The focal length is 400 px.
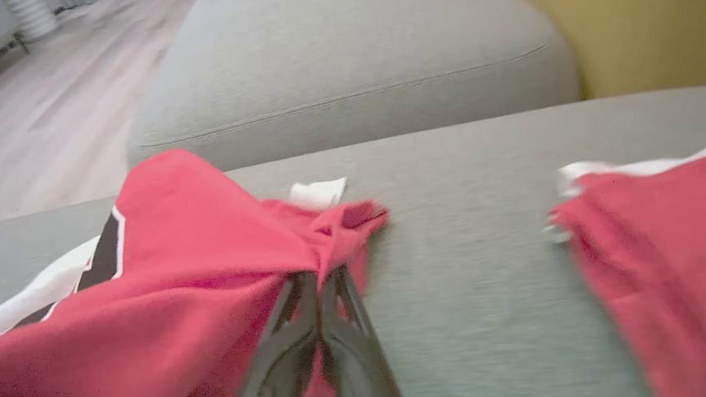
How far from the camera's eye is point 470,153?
27.7 cm

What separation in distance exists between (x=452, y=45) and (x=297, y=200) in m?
0.306

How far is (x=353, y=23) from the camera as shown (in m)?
0.520

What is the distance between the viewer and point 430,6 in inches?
20.66

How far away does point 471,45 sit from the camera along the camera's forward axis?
461mm

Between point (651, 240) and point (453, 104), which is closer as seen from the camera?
point (651, 240)

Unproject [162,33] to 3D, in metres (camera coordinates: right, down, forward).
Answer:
(-0.952, -0.826, 2.004)

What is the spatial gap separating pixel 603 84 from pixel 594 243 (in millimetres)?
373

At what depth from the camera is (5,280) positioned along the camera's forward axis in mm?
250

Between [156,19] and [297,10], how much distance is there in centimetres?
206.2

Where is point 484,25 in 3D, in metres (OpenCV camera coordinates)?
(0.146, -0.192, 0.482)

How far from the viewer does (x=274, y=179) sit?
0.292m

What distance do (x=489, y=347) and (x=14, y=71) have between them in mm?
2896

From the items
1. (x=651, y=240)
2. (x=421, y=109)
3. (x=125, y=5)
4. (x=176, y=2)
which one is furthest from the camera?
(x=125, y=5)

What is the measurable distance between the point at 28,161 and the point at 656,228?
1639mm

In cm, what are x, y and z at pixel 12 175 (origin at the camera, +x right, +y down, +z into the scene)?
(-110.5, -8.0, 120.2)

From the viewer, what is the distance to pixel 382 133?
1.500 feet

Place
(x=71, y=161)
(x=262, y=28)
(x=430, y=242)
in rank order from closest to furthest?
(x=430, y=242), (x=262, y=28), (x=71, y=161)

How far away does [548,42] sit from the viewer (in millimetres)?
470

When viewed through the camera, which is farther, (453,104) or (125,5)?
(125,5)

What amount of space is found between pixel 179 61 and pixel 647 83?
55.9 centimetres

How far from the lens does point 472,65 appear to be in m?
0.453

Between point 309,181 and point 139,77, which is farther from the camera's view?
point 139,77
